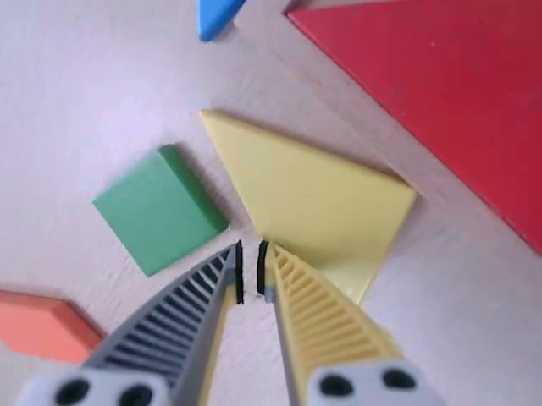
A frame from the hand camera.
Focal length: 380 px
The segment joining the green square @ (157, 207) and the yellow triangle @ (313, 204) has a length of 2.0 inches.
Between pixel (428, 30) and the yellow triangle @ (313, 204), the object deeper in the scene is the yellow triangle @ (313, 204).
Between pixel (225, 117) and pixel (333, 352), the object deeper in the scene is pixel (225, 117).
The straight-line distance between pixel (534, 294) and pixel (273, 120) is 3.6 inches.
Looking through the camera, the green square @ (157, 207) is about 5.1 inches away.
Looking through the camera, pixel (273, 120) is about 4.7 inches away.
